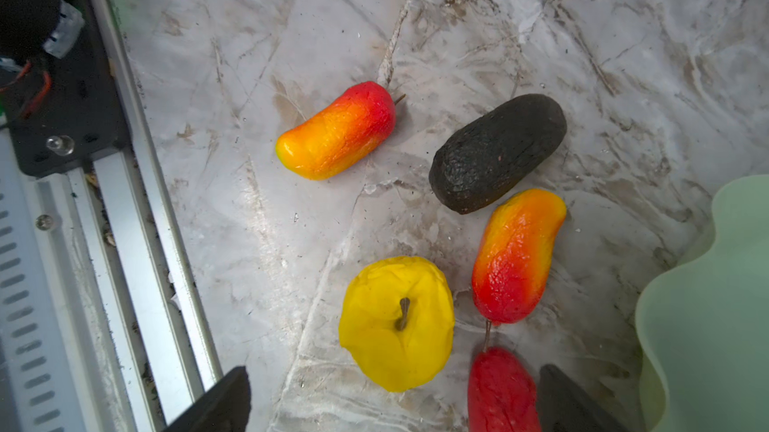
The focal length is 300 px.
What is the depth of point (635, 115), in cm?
22.0
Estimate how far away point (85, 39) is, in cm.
20.8
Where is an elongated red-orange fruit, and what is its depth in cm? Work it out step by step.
Position in the image: (346, 130)
Edge pixels: (289, 169), (392, 98)
Apparent span = √((392 - 289)² + (169 - 98)²) = 125 px
Real span ≈ 7.5 cm
Distance from the camera = focal length × real span / apparent span = 300 × 7.5 / 125 = 18.0 cm
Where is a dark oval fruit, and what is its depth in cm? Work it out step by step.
Position in the image: (500, 147)
Edge pixels: (436, 196), (557, 103)
Apparent span = √((557 - 436)² + (196 - 103)²) = 153 px
Real span ≈ 9.0 cm
Distance from the camera = focal length × real span / apparent span = 300 × 9.0 / 153 = 17.6 cm
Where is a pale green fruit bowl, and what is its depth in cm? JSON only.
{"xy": [730, 316], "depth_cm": 20.5}
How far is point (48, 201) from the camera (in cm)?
20.5
